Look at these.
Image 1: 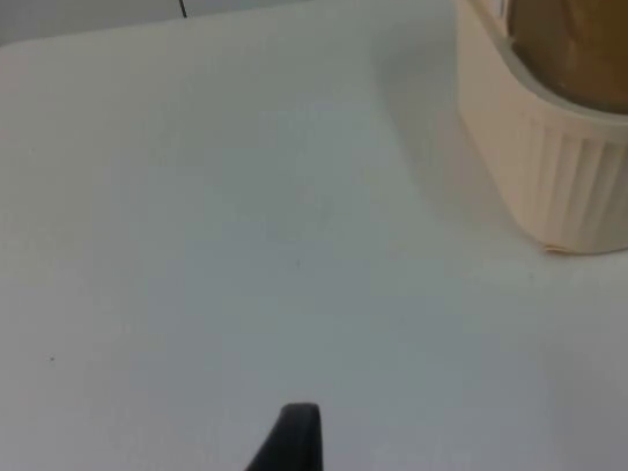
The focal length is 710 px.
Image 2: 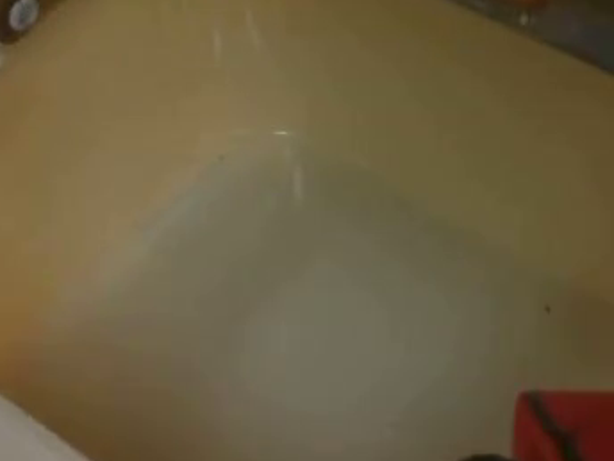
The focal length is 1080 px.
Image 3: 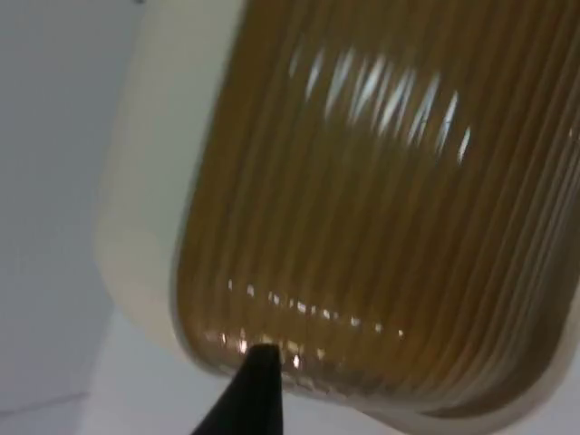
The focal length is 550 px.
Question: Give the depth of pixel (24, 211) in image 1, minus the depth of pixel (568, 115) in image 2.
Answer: 155 mm

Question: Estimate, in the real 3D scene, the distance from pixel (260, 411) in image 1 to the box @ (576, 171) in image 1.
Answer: 242 mm

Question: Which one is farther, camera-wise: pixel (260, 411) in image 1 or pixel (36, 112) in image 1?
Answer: pixel (36, 112) in image 1

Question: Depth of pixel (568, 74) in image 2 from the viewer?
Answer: 403 mm

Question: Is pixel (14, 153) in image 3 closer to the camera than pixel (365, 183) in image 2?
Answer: yes

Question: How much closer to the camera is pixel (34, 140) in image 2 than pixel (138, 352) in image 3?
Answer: 182 mm

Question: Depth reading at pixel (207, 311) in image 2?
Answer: 470 mm

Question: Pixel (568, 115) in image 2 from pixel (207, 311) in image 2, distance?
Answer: 173 mm

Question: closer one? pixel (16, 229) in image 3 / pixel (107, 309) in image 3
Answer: pixel (16, 229) in image 3

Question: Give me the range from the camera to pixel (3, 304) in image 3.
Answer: 473 mm

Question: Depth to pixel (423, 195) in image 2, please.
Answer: 503 mm

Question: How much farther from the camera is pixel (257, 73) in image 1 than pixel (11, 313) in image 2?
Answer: 227 mm

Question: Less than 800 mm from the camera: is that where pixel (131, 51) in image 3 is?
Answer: yes

